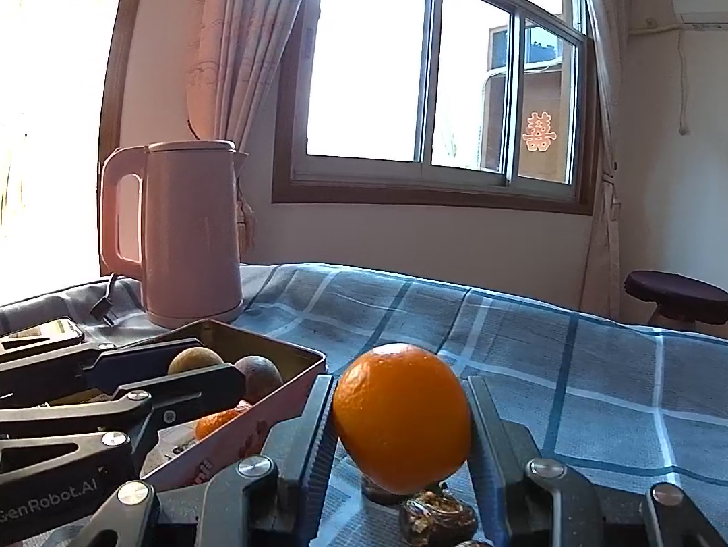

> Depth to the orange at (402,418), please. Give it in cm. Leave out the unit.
9.2
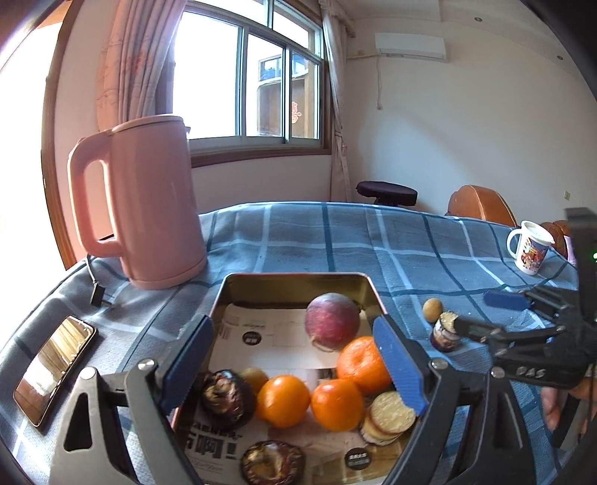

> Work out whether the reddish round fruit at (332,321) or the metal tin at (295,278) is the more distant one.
metal tin
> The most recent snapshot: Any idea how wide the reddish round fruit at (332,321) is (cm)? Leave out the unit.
4.9
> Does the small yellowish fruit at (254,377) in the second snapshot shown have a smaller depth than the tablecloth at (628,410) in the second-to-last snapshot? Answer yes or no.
yes
